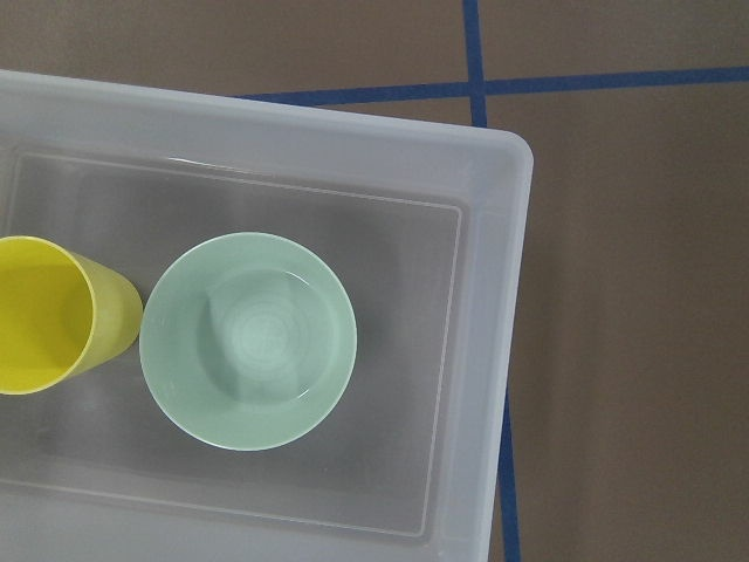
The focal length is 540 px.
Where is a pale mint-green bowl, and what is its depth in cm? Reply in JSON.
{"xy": [247, 338], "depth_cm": 34.6}
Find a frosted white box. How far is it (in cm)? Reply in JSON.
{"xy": [503, 292], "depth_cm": 25.6}
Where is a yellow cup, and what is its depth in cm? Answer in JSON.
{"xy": [48, 314], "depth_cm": 32.7}
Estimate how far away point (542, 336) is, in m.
0.346
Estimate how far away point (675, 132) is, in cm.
35.4
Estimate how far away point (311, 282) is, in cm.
34.1
